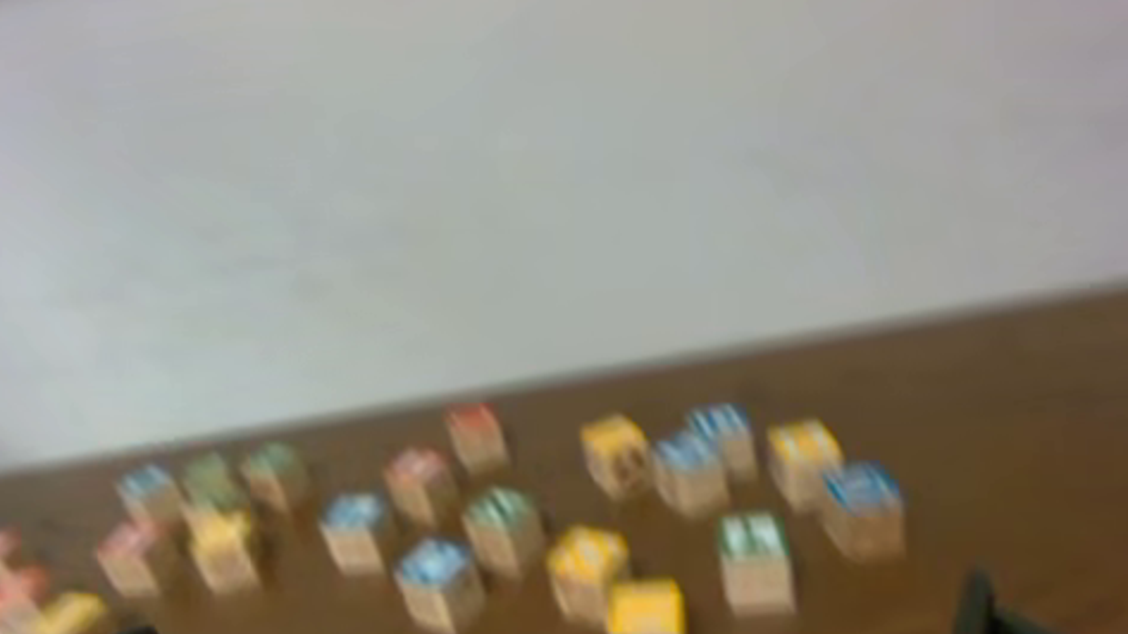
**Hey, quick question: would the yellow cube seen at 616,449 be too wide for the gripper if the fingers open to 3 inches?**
no

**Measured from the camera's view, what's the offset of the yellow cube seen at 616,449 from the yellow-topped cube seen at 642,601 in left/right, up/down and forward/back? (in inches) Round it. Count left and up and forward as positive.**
0, 2, 5

